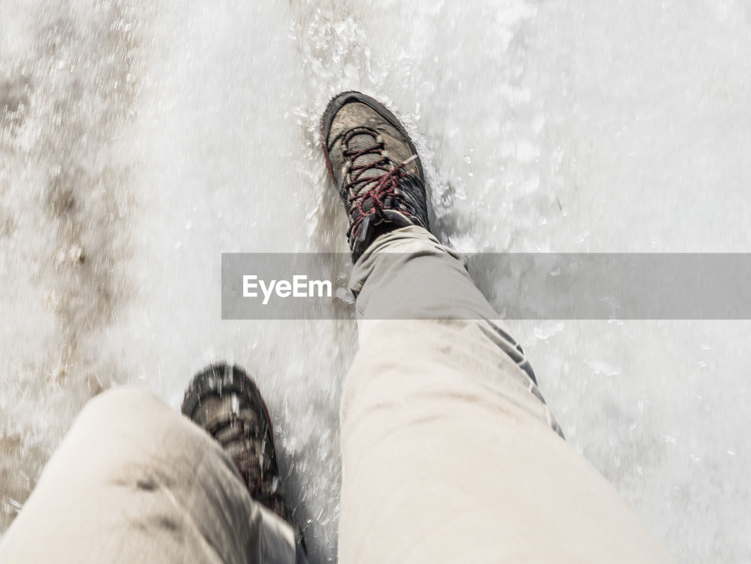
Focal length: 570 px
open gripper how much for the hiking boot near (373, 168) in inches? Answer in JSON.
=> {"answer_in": 4.2}
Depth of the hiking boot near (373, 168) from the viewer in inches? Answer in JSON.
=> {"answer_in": 28.6}
